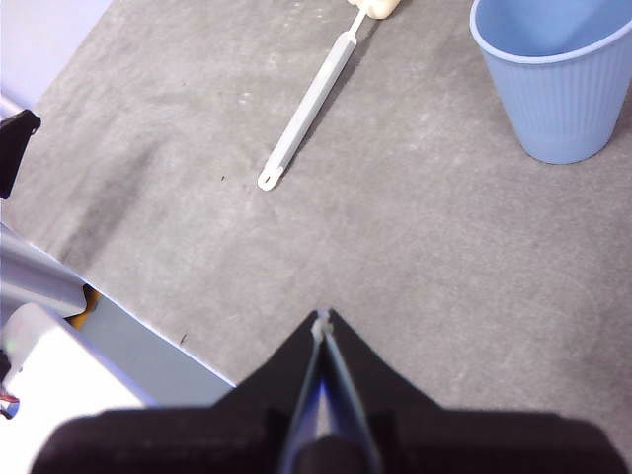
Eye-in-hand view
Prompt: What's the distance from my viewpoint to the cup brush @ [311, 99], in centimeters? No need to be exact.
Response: 40 cm

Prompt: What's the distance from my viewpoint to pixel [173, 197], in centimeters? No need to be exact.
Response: 45 cm

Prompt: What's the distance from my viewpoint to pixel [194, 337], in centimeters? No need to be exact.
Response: 36 cm

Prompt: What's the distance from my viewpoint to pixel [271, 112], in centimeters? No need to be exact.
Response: 44 cm

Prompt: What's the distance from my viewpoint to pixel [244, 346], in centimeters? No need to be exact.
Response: 34 cm

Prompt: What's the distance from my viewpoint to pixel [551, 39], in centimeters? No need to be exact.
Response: 27 cm

